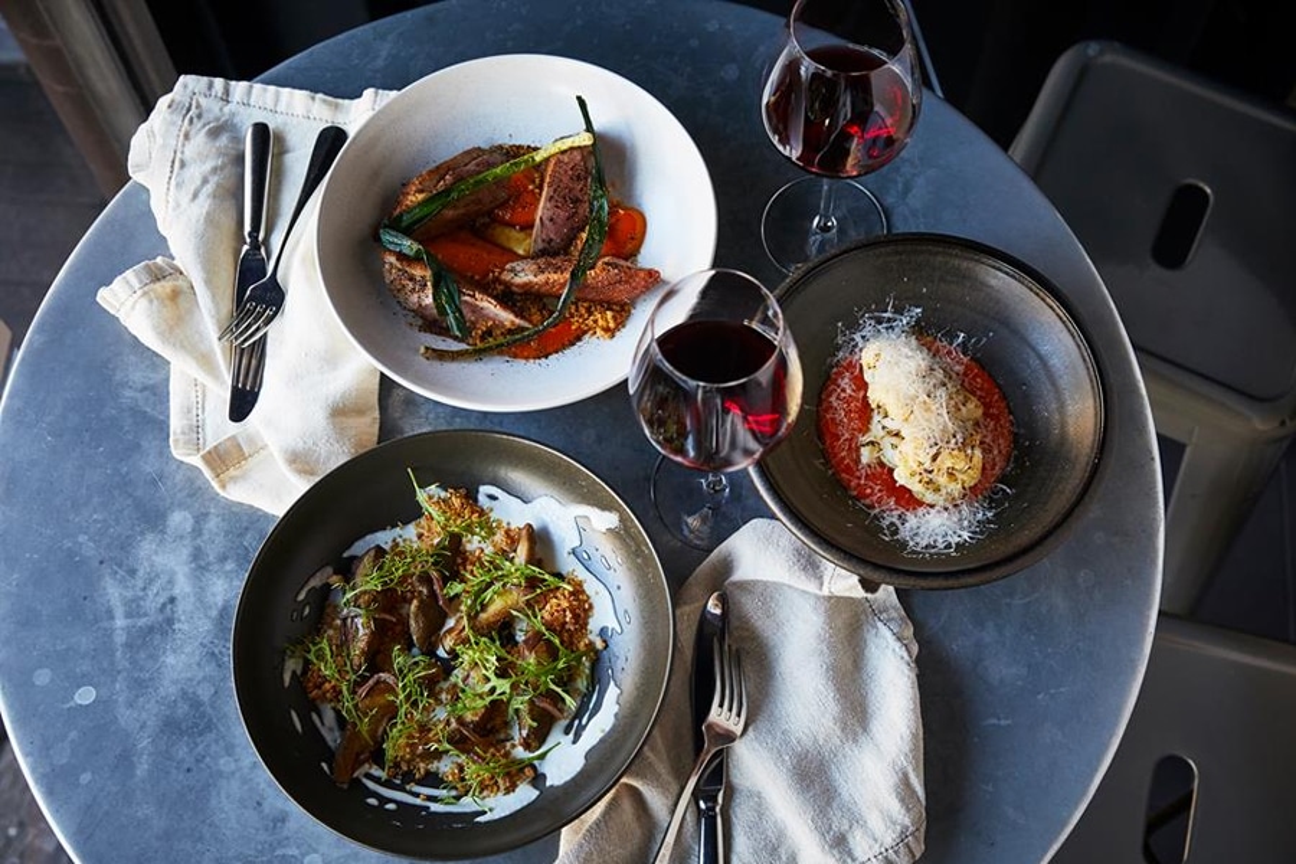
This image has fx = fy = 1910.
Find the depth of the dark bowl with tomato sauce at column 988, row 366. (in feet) 4.1 feet
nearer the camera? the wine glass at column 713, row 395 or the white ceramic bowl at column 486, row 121 The wine glass
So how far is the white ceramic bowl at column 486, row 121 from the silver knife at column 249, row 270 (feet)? 0.6 feet
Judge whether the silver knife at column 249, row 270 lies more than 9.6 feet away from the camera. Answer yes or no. No
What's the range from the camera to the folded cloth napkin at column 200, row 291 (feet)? 4.1 feet
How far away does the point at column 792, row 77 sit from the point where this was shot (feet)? 3.9 feet
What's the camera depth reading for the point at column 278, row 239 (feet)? 4.2 feet
